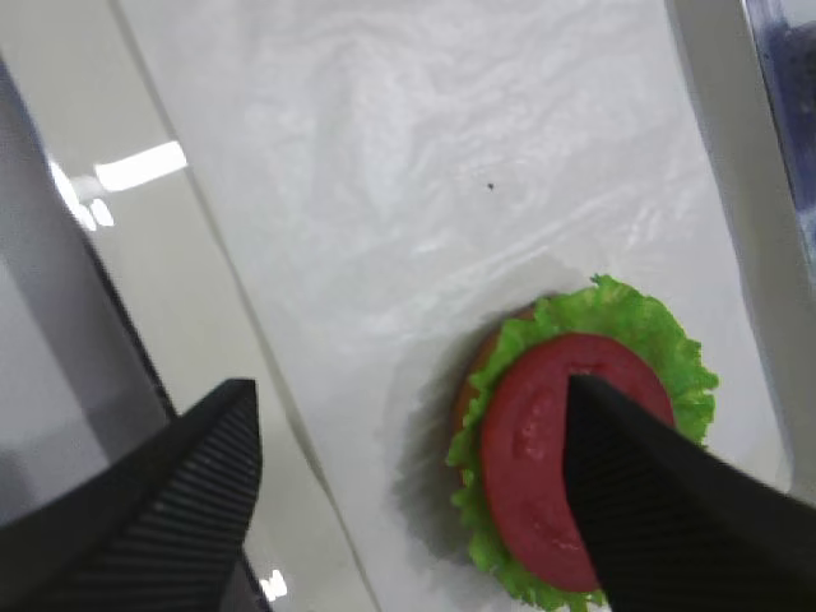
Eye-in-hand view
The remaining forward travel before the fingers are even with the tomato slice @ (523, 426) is 0.068 m.
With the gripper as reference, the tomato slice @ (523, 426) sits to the right.
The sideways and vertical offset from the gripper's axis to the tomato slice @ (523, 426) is 0.036 m to the right and 0.049 m down.
